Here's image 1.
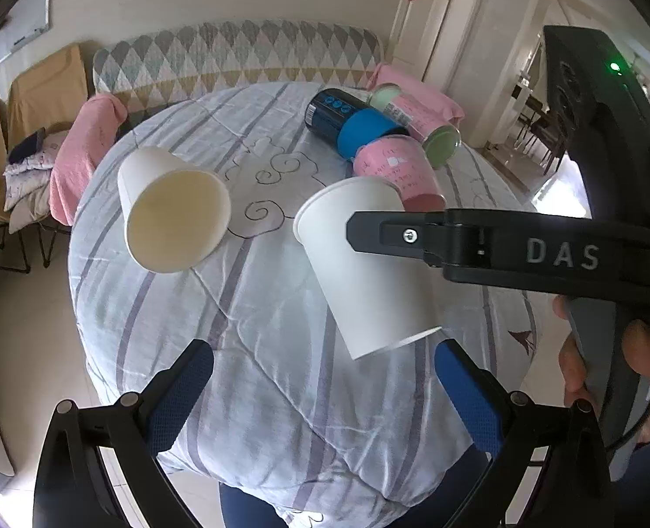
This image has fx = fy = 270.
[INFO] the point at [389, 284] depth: 12.0 centimetres
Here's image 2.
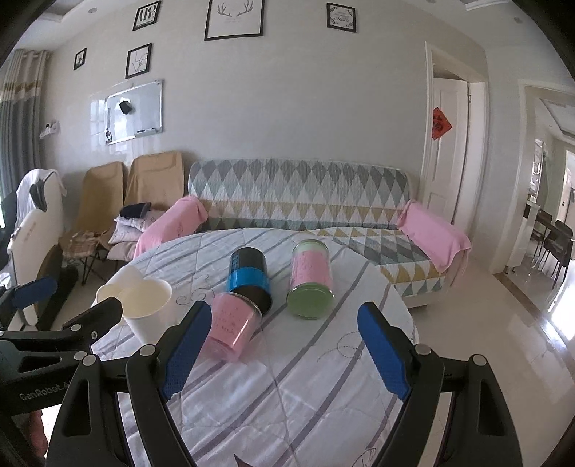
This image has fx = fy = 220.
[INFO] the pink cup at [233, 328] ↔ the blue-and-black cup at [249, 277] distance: 8.1 centimetres
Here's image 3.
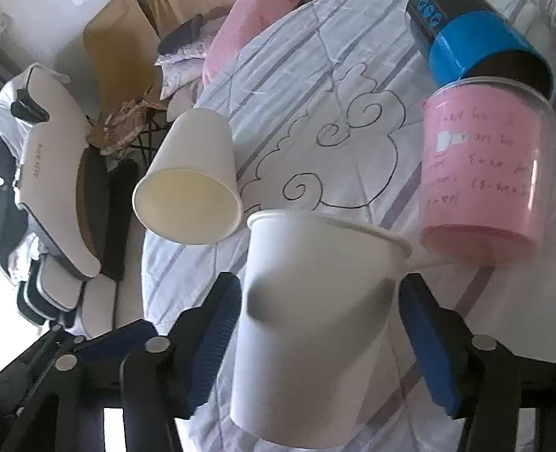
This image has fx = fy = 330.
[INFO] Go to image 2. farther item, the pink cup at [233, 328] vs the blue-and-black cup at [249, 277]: the blue-and-black cup
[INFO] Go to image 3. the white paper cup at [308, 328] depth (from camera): 10.6 centimetres
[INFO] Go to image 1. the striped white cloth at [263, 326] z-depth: 15.0 centimetres
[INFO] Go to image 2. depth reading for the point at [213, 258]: 43.5 centimetres
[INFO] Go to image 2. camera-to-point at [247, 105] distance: 132.5 centimetres
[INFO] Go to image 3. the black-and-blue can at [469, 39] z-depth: 12.3 centimetres
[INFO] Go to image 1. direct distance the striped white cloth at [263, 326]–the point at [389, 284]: 7.7 centimetres
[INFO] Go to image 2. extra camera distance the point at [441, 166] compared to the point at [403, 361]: 202.3 centimetres
